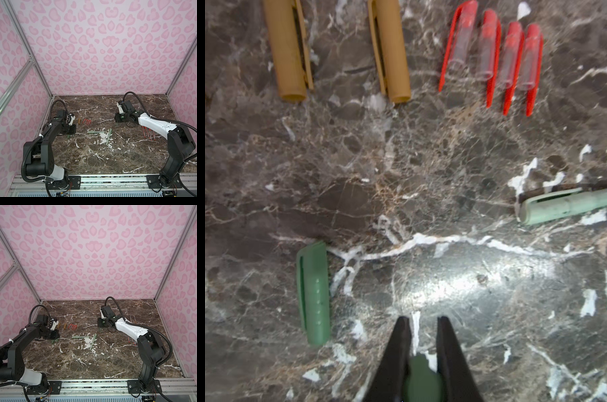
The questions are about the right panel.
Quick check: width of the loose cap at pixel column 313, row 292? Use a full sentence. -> The width of the loose cap at pixel column 313, row 292 is 1.9 centimetres.
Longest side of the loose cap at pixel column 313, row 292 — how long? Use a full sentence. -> The estimate for the length of the loose cap at pixel column 313, row 292 is 5.8 centimetres.
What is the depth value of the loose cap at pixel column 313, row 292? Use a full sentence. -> Relative to the camera, the loose cap at pixel column 313, row 292 sits at a depth of 13.1 centimetres.
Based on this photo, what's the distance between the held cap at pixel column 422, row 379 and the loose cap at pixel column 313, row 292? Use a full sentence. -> The segment joining the held cap at pixel column 422, row 379 and the loose cap at pixel column 313, row 292 has a length of 8.9 centimetres.
